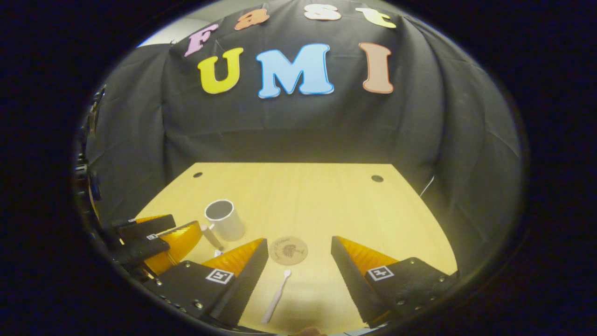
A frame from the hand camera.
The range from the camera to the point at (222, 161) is 32.4 inches.
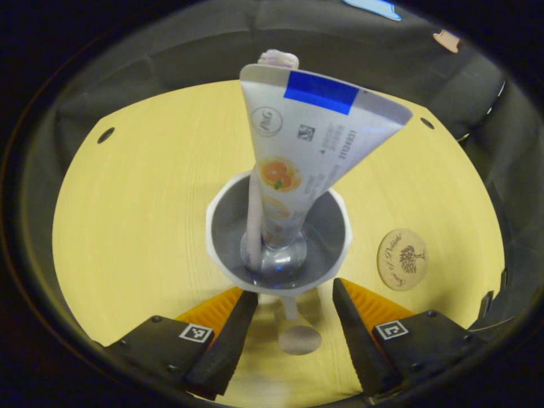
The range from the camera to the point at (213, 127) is 10.0 inches.
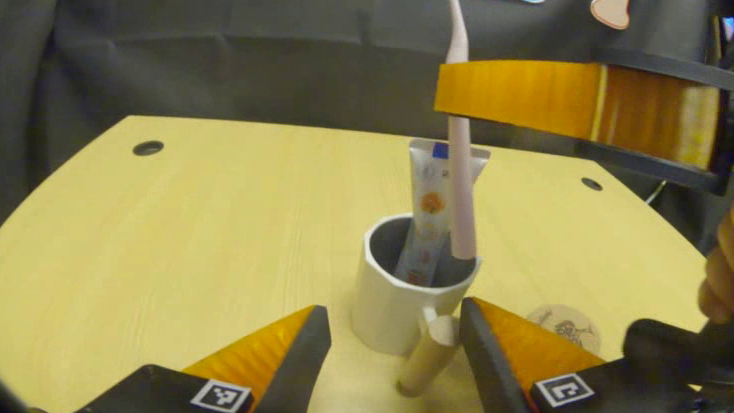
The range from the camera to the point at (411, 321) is 7.5 inches.
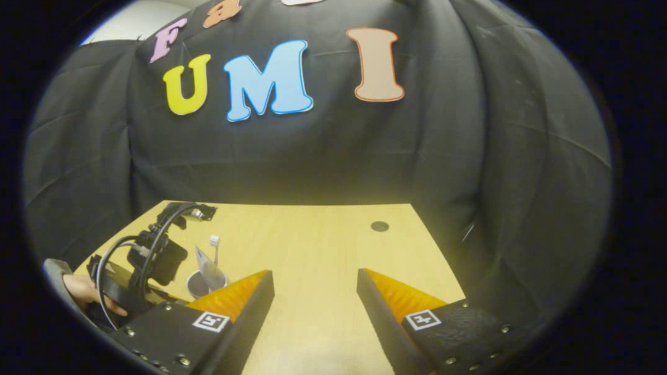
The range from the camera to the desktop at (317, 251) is 16.8 inches.
